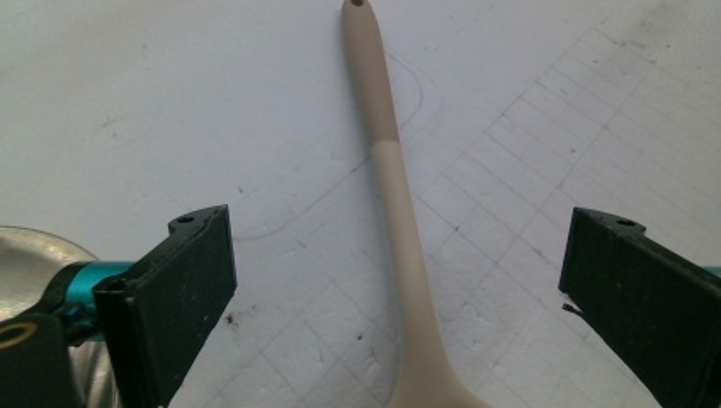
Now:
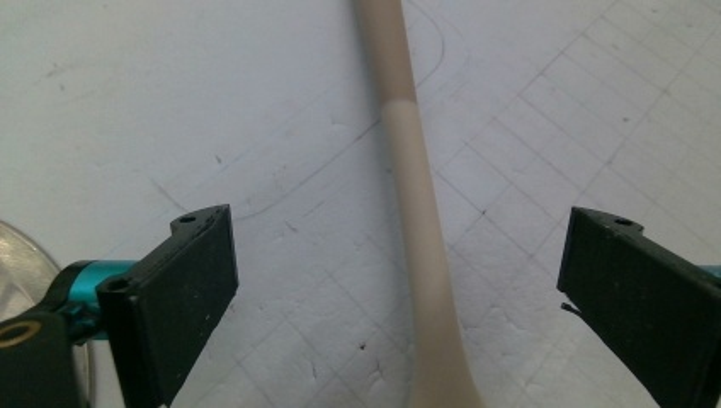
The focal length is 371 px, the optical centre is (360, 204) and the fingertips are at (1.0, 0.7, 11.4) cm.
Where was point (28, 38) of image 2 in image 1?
[87, 96]
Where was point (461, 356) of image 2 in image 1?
[440, 344]
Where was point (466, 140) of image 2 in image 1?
[441, 170]
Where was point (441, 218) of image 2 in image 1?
[421, 233]
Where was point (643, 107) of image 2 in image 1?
[587, 141]
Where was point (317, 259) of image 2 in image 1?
[322, 268]
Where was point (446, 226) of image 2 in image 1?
[426, 240]
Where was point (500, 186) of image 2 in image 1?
[470, 207]
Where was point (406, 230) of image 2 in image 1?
[393, 243]
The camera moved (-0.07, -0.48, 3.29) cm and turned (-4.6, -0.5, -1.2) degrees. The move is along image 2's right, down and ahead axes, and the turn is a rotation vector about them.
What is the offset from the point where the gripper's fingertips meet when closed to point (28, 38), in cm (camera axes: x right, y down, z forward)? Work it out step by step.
In image 1: (87, 96)
Lens distortion: small
With the camera's turn undone = (87, 96) rotated by (4.6, 0.5, 1.2) degrees = (87, 58)
Parallax in x = 87 - 28 = 59 px
Pixels from centre = 87 - 360 = -273 px
Depth = (focal length * move right - pixels from centre * move ahead) / parallax = (371 * (-0.07) - (-273) * 3.29) / 59 = (-25.97 - (-898.17)) / 59 = 872.2 / 59 = 14.8 cm
Right of the camera ≈ -13.4 cm
Down from the camera ≈ -6.7 cm
Offset = (right, down, depth) - fingertips = (-13.4, -6.7, 14.8) - (1.0, 0.7, 11.4) = (-14.4, -7.4, 3.4) cm
Would the fingertips close on that exact spot? no
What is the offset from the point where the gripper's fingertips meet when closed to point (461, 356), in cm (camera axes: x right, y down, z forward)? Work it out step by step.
In image 1: (440, 344)
Lens distortion: small
With the camera's turn undone = (440, 344) rotated by (4.6, 0.5, 1.2) degrees = (439, 313)
Parallax in y = 313 - 356 = -43 px
Pixels from centre = 313 - 204 = 109 px
Depth = (focal length * move down - pixels from centre * move ahead) / parallax = (371 * (-0.48) - 109 * 3.29) / (-43) = (-178.08 - 358.61) / (-43) = -536.69 / (-43) = 12.5 cm
Right of the camera = (x - centre x) * depth / focal length = (461 - 360) * 12.5 / 371 = 3.4 cm
Down from the camera = (y - centre y) * depth / focal length = (356 - 204) * 12.5 / 371 = 5.1 cm
Offset = (right, down, depth) - fingertips = (3.4, 5.1, 12.5) - (1.0, 0.7, 11.4) = (2.4, 4.4, 1.1) cm
Would the fingertips close on that exact spot? no
